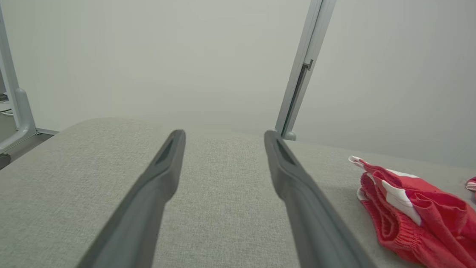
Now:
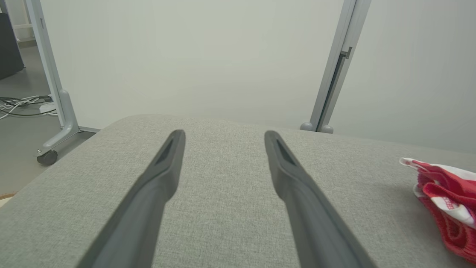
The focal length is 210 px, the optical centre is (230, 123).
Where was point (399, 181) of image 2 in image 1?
[345, 185]
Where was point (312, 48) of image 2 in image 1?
[277, 58]
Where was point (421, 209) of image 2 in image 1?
[361, 211]
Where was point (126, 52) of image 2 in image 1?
[91, 52]
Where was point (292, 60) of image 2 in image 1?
[259, 69]
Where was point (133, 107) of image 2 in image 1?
[97, 109]
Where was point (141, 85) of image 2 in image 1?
[106, 86]
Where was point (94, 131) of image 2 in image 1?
[52, 134]
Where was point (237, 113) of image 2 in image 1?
[205, 119]
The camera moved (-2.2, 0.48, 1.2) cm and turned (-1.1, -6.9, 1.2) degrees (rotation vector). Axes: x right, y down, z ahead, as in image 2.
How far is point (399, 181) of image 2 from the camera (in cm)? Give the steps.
In image 1: (345, 185)
Lens distortion: too large to triangulate
Depth ≈ 29.8 cm
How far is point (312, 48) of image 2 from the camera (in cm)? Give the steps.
In image 1: (277, 58)
Lens distortion: small
With the camera's turn undone = (277, 58) rotated by (1.1, 6.9, -1.2) degrees = (303, 50)
Disparity in x = 303 - 312 = -9 px, too small to triangulate
Depth ≈ 63.1 cm
